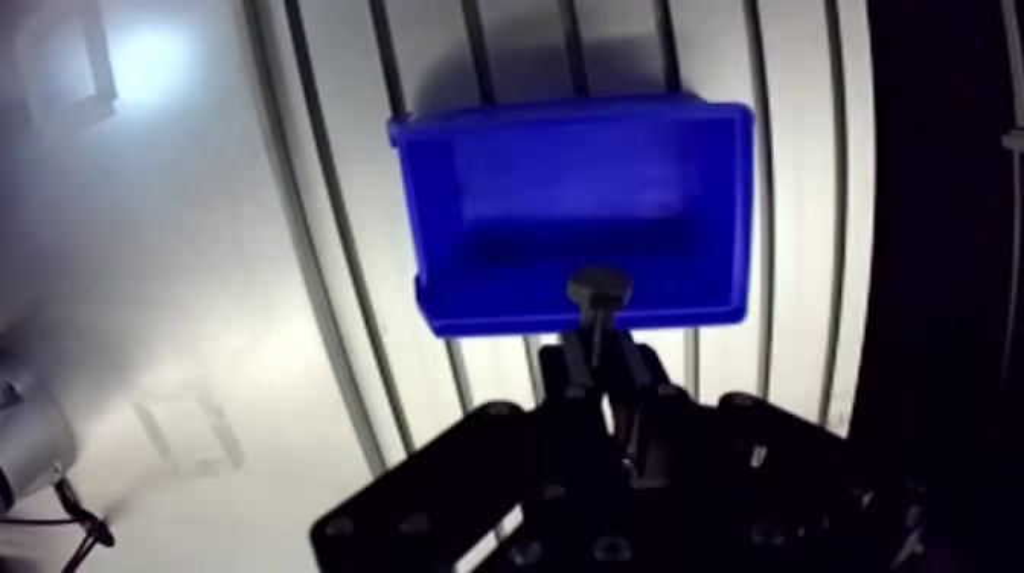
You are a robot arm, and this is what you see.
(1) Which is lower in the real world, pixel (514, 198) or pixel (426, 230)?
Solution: pixel (514, 198)
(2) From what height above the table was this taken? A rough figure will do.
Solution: 0.31 m
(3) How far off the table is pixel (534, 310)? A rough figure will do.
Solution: 0.06 m
